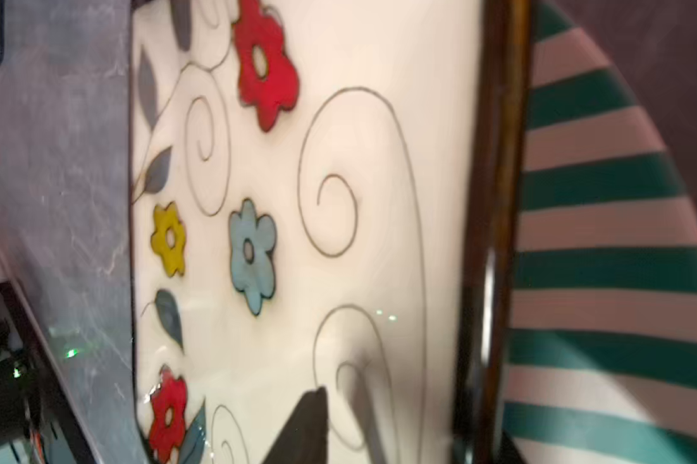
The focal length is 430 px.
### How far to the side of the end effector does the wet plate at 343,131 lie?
left by 11 millimeters

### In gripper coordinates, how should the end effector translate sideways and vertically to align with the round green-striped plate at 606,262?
right by 53 millimeters and up by 24 millimeters

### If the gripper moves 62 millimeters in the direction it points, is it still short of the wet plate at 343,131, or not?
no

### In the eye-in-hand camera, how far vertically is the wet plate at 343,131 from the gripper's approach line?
up by 49 millimeters

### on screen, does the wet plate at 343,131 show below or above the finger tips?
above

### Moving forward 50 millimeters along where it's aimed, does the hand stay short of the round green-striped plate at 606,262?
no

